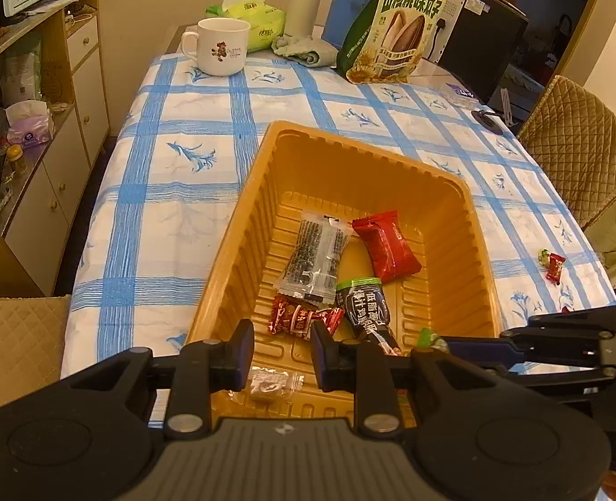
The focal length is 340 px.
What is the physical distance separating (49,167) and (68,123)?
19.3 cm

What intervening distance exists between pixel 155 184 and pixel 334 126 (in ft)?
0.84

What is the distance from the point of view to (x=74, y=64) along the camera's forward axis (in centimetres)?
75.4

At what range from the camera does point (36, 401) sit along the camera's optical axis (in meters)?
0.05

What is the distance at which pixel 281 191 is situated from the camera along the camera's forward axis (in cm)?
32.4

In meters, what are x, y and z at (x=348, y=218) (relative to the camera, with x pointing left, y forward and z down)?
(-0.041, 0.337, -0.032)

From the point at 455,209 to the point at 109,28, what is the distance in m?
1.33

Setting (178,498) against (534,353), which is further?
(534,353)

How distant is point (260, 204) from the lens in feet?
0.82

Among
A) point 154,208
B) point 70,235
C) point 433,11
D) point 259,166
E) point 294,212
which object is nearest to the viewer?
point 259,166

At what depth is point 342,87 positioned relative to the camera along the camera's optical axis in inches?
20.87

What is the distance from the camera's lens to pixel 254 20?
50.4 cm

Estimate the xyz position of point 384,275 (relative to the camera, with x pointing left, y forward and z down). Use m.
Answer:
(-0.067, 0.288, 0.021)

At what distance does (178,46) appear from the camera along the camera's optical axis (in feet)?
1.71

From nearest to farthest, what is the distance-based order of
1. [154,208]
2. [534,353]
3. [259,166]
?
1. [534,353]
2. [259,166]
3. [154,208]

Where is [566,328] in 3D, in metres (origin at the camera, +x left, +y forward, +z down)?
(-0.152, 0.149, 0.046)

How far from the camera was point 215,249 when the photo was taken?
27.7cm

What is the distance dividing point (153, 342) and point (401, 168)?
0.27 metres

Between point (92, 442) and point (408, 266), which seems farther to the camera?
point (408, 266)

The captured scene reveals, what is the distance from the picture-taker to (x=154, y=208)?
287 millimetres

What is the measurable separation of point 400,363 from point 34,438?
0.320ft

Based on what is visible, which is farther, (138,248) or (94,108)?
(94,108)

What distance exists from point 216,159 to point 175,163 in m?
0.04
